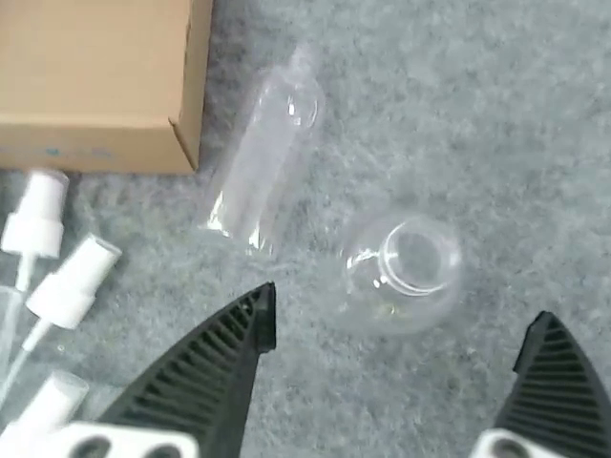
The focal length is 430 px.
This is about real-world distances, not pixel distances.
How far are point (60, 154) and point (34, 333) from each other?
3.35 inches

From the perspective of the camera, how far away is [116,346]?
0.209m

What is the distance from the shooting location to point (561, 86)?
0.259m

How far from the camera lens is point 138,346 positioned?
210mm

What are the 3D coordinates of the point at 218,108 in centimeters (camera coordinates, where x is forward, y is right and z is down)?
(24.7, -5.5, -7.0)

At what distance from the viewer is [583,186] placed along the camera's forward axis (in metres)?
0.242

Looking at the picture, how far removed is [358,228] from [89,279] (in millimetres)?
134

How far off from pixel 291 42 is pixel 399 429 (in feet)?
0.729

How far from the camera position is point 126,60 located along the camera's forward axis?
0.190 m

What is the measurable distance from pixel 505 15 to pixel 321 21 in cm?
11.7

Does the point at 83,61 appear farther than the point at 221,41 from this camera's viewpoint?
No

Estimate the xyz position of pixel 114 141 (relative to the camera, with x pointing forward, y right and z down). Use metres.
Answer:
(0.195, -0.091, -0.040)

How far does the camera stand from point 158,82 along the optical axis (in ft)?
0.616

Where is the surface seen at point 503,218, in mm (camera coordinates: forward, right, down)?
(235, 103, -7)

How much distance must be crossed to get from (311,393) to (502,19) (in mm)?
251

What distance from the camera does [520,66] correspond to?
26.2 centimetres

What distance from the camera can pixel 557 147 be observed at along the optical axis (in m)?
0.248

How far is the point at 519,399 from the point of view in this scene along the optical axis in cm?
8.6

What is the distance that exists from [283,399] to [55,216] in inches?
5.62
